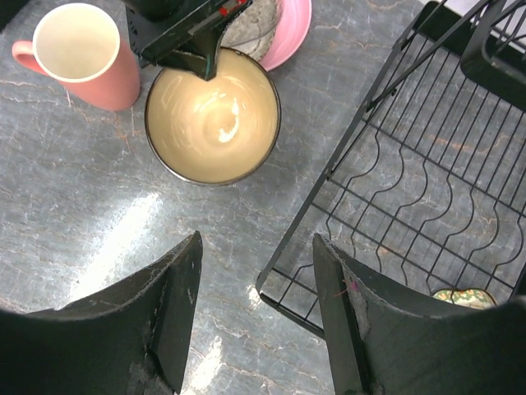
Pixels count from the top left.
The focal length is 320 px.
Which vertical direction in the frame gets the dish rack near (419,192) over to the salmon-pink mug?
Up

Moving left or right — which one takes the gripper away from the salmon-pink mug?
Right

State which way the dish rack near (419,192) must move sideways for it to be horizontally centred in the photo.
Left

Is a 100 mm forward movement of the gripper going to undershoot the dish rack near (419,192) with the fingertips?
Yep

